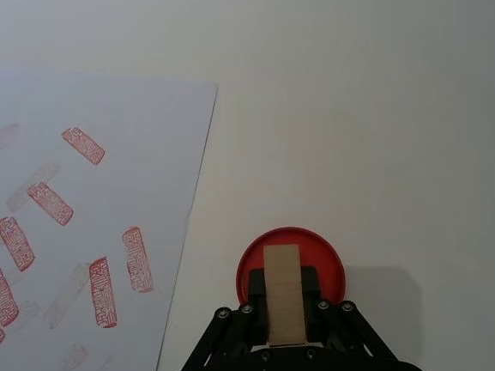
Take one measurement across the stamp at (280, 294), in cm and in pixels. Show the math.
Real size ~ 1.7 cm
Edges: (266, 296), (302, 293)
Size in the image = sqrt((302 - 266)**2 + (296 - 293)**2) = 36 px
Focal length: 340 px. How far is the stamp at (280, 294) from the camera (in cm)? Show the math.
Depth = focal length * real size / size in the image = 340 * 1.7 / 36 = 16.1 cm
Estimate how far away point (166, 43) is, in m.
0.272
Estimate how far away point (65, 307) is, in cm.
20.4
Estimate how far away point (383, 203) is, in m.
0.221
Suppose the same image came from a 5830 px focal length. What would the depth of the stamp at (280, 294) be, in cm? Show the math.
Depth = focal length * real size / size in the image = 5830 * 1.7 / 36 = 275.3 cm
